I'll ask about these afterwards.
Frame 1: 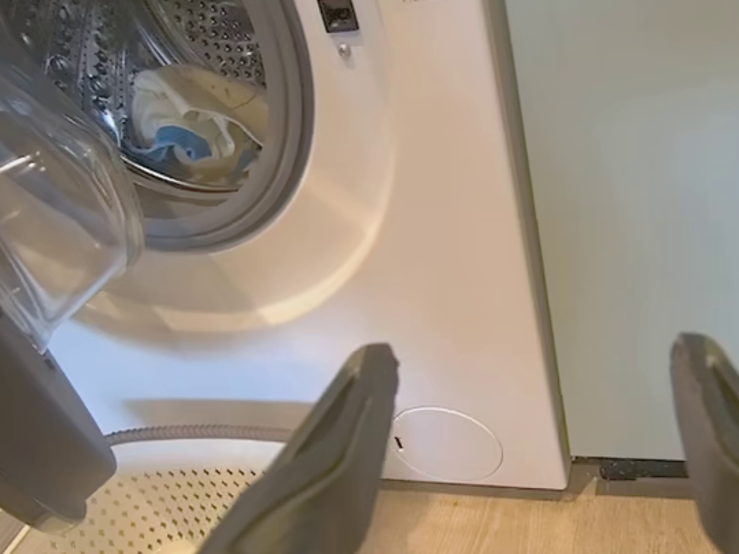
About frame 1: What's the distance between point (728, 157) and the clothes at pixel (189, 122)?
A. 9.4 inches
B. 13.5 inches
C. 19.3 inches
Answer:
C. 19.3 inches
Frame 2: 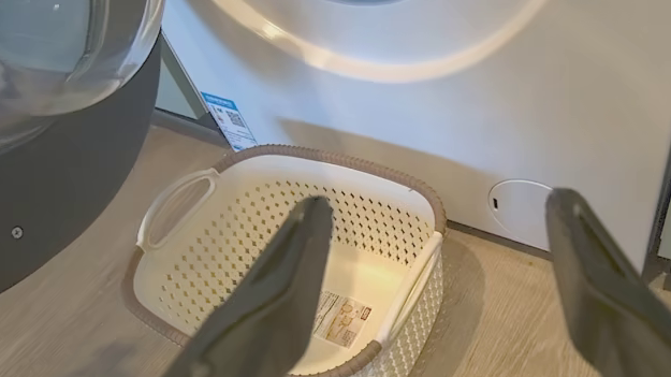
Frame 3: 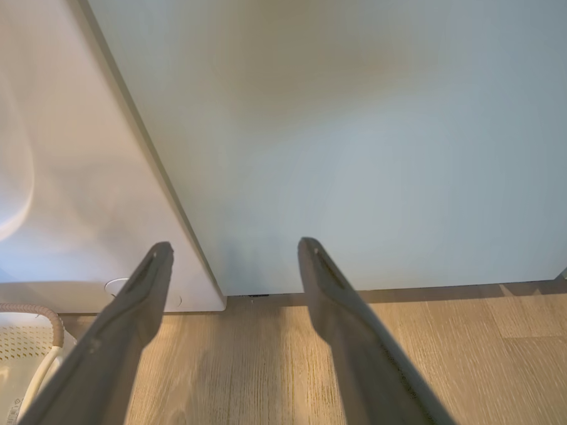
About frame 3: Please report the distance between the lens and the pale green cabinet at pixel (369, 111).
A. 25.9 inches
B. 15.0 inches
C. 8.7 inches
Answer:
C. 8.7 inches
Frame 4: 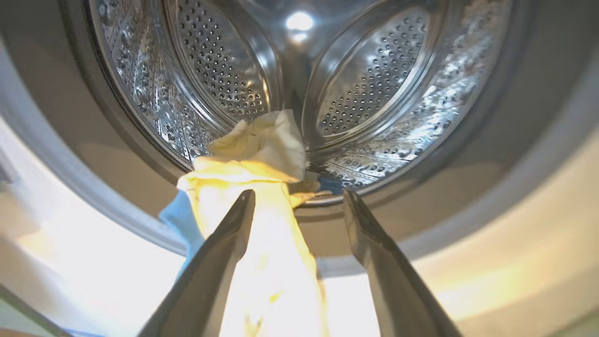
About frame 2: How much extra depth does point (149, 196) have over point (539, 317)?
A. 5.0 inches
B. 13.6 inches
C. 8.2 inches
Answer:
B. 13.6 inches
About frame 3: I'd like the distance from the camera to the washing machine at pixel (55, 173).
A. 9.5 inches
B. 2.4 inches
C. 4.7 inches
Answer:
A. 9.5 inches
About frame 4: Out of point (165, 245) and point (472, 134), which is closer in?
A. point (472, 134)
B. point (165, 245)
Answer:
A. point (472, 134)
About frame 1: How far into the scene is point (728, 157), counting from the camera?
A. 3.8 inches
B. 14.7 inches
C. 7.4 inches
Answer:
B. 14.7 inches
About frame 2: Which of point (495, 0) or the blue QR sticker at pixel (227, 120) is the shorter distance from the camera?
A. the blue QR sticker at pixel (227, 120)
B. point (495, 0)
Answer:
B. point (495, 0)
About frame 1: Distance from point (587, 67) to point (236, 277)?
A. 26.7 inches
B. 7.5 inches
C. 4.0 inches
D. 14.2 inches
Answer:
D. 14.2 inches
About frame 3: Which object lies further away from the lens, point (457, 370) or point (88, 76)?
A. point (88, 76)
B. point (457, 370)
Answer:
B. point (457, 370)
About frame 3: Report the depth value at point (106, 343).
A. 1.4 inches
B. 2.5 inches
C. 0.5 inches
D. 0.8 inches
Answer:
B. 2.5 inches
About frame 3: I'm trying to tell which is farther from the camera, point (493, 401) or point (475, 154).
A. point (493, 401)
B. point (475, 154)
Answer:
A. point (493, 401)
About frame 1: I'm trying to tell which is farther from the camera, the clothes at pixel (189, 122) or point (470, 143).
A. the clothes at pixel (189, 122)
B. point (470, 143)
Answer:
A. the clothes at pixel (189, 122)
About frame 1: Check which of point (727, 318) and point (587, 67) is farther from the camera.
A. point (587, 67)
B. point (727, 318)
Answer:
B. point (727, 318)
